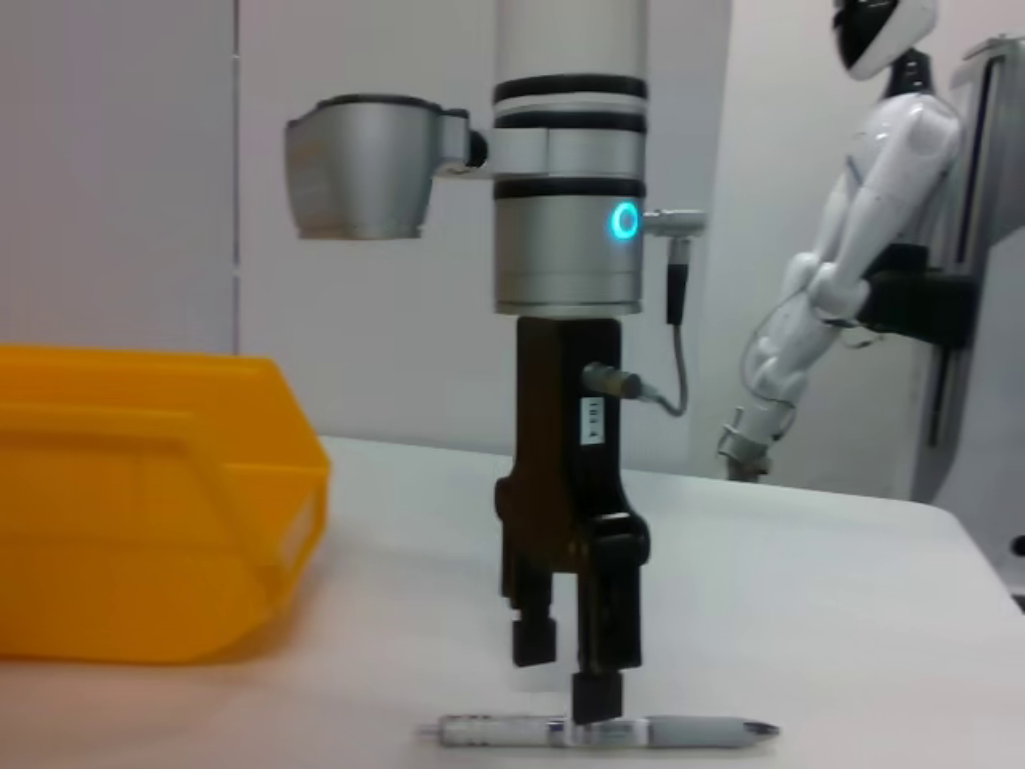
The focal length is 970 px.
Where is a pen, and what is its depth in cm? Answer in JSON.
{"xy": [609, 732], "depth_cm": 39.2}
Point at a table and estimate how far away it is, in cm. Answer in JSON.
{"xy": [833, 641], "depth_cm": 50.8}
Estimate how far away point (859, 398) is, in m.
2.404
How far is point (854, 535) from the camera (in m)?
0.671
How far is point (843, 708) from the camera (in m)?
0.440
